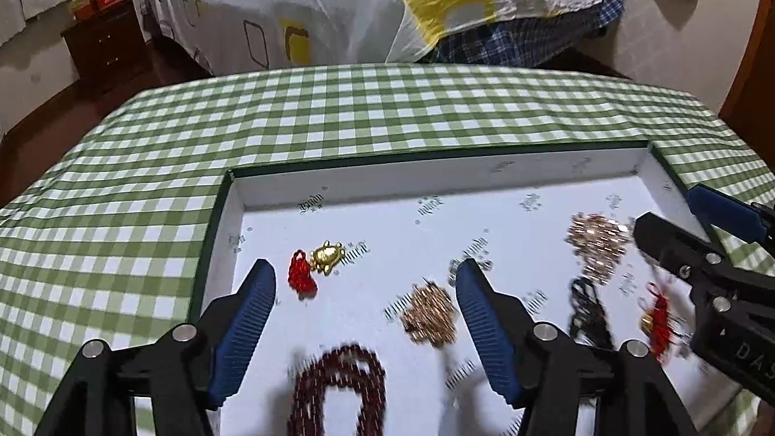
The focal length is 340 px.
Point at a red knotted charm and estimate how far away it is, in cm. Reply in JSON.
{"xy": [300, 281], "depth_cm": 17.8}
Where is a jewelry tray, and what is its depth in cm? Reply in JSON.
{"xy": [404, 216], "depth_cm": 21.3}
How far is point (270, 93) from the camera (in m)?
0.365
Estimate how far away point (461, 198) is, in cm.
22.1
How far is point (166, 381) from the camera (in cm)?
5.6
